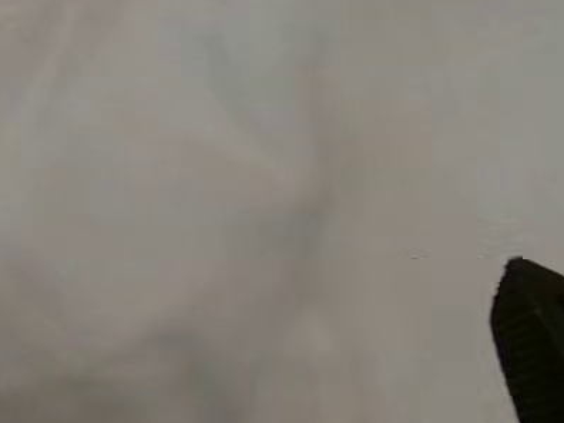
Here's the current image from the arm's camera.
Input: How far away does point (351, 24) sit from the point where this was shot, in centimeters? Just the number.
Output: 34.2
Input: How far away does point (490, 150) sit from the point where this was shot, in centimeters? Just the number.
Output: 30.2
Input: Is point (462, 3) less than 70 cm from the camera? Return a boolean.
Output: true
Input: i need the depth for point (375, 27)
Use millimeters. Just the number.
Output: 338
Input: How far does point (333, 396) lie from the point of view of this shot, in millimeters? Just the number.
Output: 267
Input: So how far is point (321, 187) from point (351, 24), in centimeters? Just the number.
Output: 7.4
